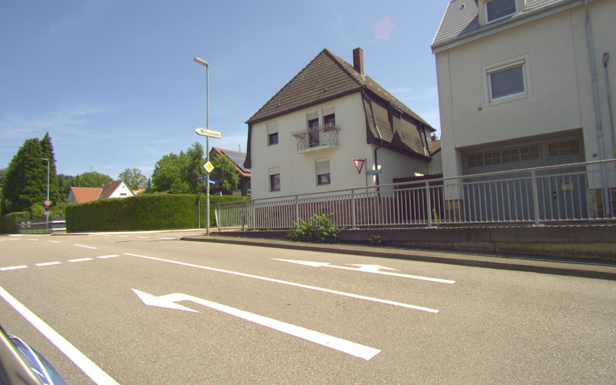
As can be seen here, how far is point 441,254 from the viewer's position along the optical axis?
8459mm

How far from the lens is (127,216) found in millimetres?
27830

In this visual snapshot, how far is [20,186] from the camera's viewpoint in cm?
4920

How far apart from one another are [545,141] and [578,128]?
1.81 meters

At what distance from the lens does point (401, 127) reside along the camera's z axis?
67.7ft

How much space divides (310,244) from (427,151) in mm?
15543

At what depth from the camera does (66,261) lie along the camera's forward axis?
1015 centimetres

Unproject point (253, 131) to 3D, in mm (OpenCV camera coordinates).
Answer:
(-3614, -3923, 22279)

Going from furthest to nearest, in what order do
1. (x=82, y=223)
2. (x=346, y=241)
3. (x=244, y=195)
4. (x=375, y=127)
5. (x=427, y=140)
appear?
1. (x=244, y=195)
2. (x=82, y=223)
3. (x=427, y=140)
4. (x=375, y=127)
5. (x=346, y=241)

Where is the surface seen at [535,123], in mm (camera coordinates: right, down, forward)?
(8558, -2512, 12752)

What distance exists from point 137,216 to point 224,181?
9569mm

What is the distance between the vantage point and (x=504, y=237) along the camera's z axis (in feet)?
26.0

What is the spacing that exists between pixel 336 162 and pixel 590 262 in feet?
40.4

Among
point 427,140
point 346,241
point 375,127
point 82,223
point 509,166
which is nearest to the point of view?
point 346,241

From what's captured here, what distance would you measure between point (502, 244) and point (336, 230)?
15.7ft

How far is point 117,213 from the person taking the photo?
27949mm

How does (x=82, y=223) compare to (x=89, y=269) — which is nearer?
(x=89, y=269)

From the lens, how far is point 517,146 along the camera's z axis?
14.4 metres

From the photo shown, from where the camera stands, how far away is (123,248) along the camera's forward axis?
13.5m

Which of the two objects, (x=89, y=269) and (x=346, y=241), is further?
(x=346, y=241)

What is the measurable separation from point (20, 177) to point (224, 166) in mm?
36256

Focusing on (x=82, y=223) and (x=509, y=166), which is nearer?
(x=509, y=166)

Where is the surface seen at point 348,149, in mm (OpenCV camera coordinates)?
(2124, -2192, 17665)
